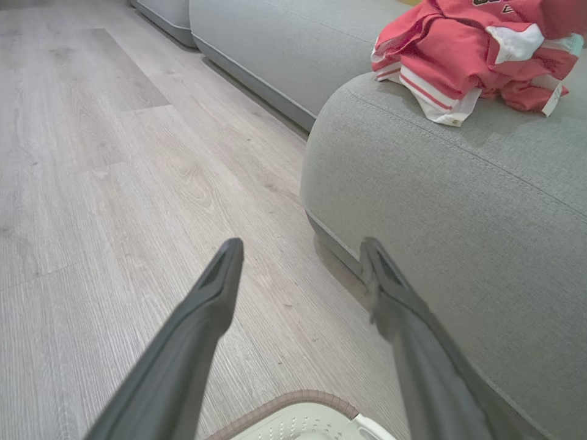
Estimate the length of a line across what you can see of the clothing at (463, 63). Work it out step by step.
Real size ≈ 24.9 cm
Edges: (371, 63), (575, 63)
Size in the image = 575 − 371 = 204 px
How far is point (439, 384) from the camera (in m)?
0.059
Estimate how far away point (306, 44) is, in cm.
81.6
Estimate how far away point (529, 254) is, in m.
0.286
